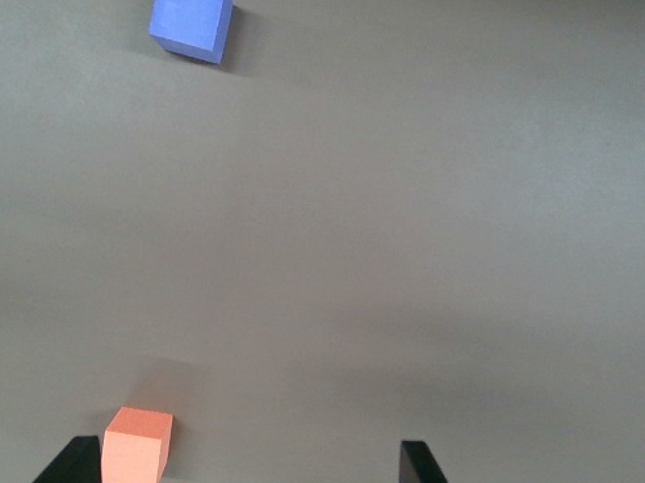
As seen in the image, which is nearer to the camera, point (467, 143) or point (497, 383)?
point (467, 143)

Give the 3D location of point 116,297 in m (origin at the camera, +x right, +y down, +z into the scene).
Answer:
(-0.228, 0.062, 0.545)

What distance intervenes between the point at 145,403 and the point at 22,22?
1.393 ft

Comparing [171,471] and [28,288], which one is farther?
[171,471]

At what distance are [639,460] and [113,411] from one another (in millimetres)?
631

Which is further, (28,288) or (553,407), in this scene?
(553,407)

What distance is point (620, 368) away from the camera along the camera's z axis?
60.7 cm

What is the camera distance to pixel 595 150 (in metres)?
0.569

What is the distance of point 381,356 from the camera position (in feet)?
1.905

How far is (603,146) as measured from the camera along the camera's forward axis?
1.868 ft

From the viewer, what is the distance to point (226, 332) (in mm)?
561

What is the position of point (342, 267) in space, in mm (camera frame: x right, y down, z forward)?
(21, 29, 563)

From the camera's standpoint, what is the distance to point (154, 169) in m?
0.531

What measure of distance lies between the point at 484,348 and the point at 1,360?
0.549 meters

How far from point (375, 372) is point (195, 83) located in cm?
37.2

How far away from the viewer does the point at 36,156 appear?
0.517 m

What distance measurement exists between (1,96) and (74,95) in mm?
74

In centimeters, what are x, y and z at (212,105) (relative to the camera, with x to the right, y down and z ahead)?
(-11.5, -14.1, 52.8)

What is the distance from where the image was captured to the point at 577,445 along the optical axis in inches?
24.27

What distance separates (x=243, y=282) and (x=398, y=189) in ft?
0.644

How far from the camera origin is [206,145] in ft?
1.746
